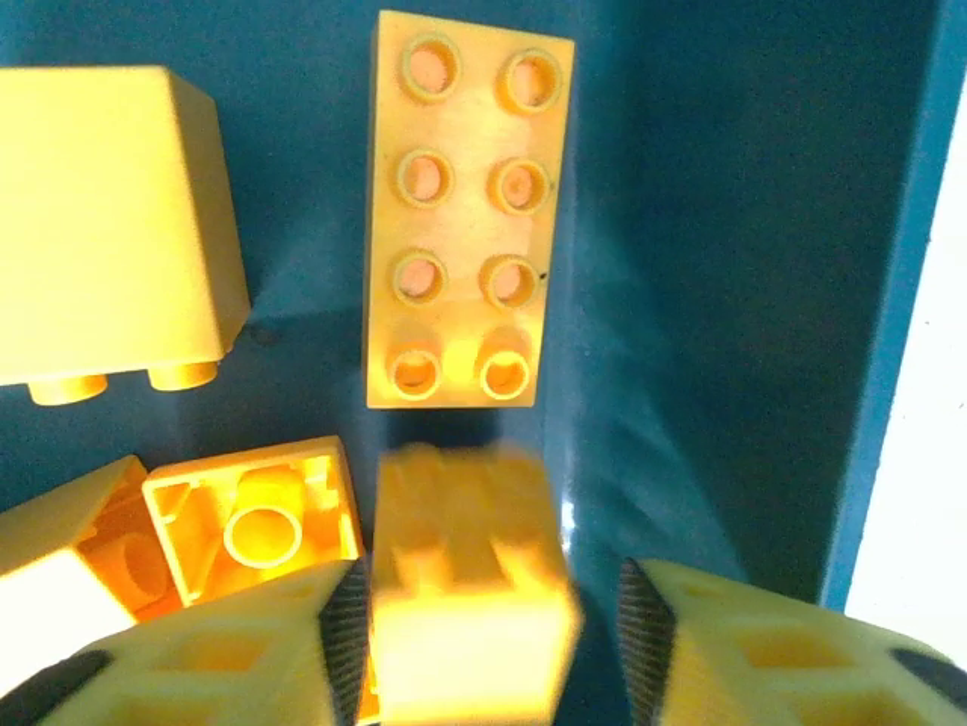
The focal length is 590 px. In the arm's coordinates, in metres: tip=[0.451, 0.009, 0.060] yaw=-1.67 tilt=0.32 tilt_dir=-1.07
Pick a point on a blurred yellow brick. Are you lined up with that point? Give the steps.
Blurred yellow brick: pixel (472, 583)
Where the gripper would land: (494, 589)
Offset right in the image ≈ -0.005 m
Offset up in the image ≈ 0.007 m
Image right, in the arm's axes = (cos(yaw), sin(yaw)) = (cos(-1.67), sin(-1.67)) = (-0.099, -0.995)
Image up, in the arm's axes = (-sin(yaw), cos(yaw)) = (0.995, -0.099)
Move = offset right × image right + offset up × image up = -0.005 × (-0.099, -0.995) + 0.007 × (0.995, -0.099) = (0.007, 0.004) m
New position = tip + move = (0.451, 0.009) + (0.007, 0.004) = (0.458, 0.013) m
Distance to move = √(0.007² + 0.004²) = 0.008 m
Lined up (within 0.02 m)? 0.008 < 0.02, so yes
